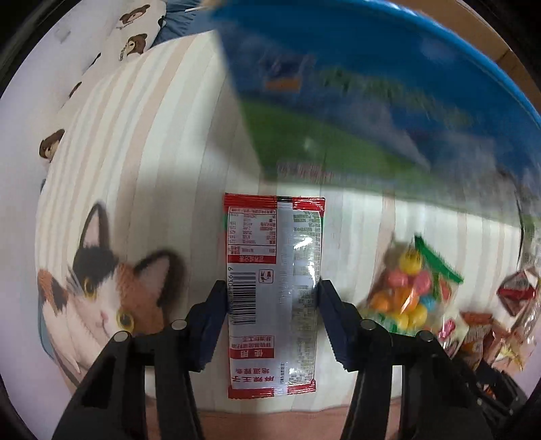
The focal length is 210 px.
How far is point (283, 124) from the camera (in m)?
0.065
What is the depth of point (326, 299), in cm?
10.0
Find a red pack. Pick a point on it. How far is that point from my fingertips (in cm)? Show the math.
Where the fingertips would meet: pixel (271, 285), depth ≈ 13.1 cm
Red pack: pixel (273, 242), depth ≈ 11.3 cm
Ahead = object depth − fingertip depth = 11.3 − 13.1 = -1.8 cm
Right of the fingertips ≈ 0.1 cm
Down from the fingertips ≈ -2.9 cm
Total distance = √(ahead² + right² + down²) = √((-1.8)² + 0.1² + (-2.9)²) = 3.4 cm
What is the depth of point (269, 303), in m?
0.111
